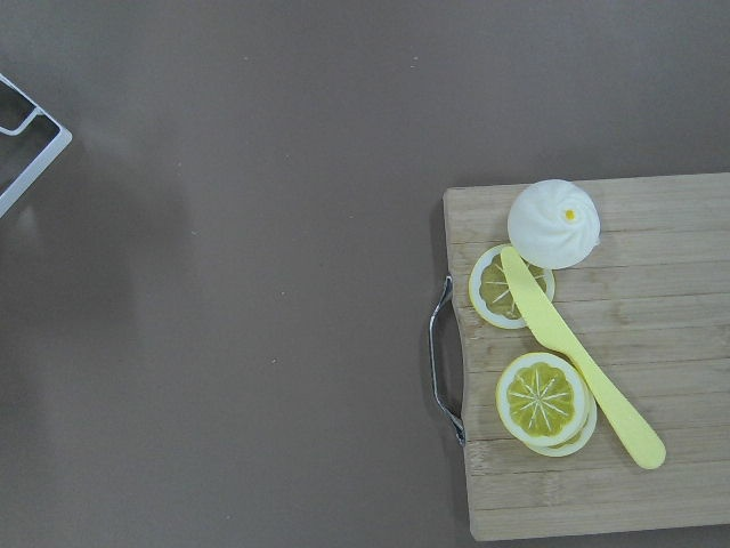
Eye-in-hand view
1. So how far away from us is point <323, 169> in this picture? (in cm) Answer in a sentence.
That's 39.1 cm.
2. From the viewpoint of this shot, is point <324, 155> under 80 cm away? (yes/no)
Yes
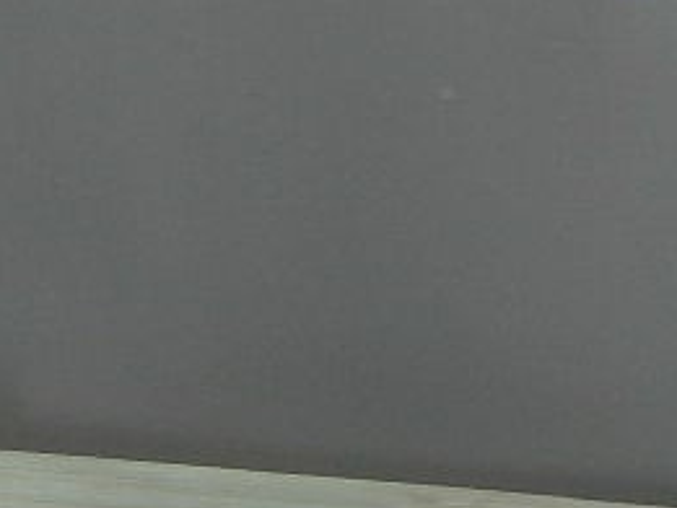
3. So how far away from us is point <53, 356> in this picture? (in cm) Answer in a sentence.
That's 36.7 cm.
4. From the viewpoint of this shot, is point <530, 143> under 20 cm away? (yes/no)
No
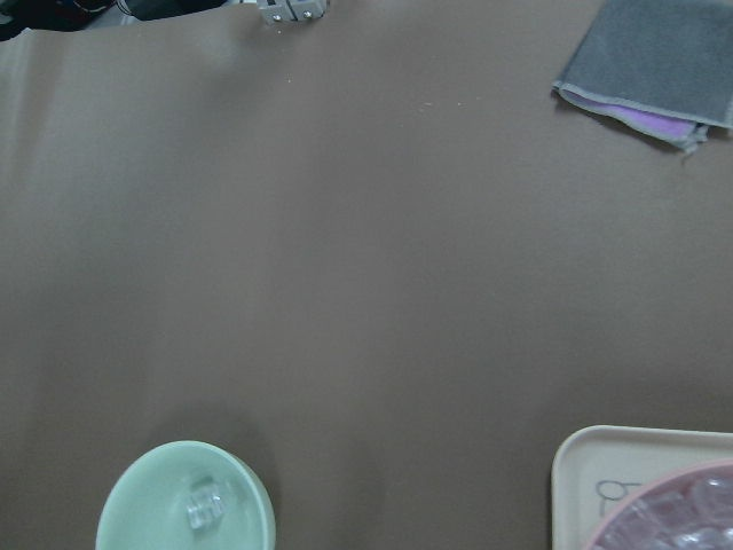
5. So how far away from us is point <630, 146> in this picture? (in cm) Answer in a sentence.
That's 41.8 cm.
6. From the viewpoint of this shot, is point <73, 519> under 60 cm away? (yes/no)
Yes
